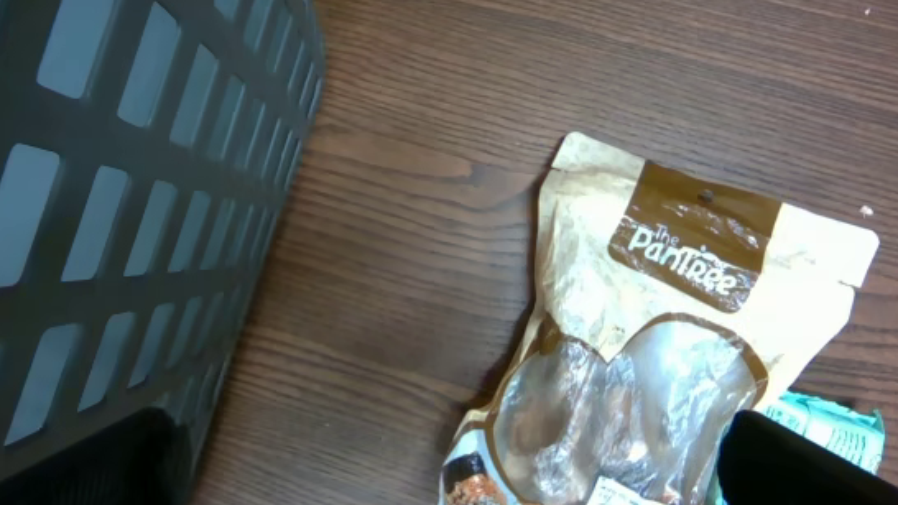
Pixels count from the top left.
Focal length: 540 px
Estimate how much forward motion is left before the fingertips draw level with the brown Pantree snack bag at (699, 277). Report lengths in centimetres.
15.9 cm
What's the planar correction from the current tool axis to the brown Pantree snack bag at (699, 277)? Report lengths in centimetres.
right 13.0 cm and down 5.4 cm
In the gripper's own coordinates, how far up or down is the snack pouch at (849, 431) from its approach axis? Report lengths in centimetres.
down 12.4 cm
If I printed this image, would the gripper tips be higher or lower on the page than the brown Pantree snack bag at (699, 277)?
lower
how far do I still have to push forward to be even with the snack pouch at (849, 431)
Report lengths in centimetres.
12.6 cm
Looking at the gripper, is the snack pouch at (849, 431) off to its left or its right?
right
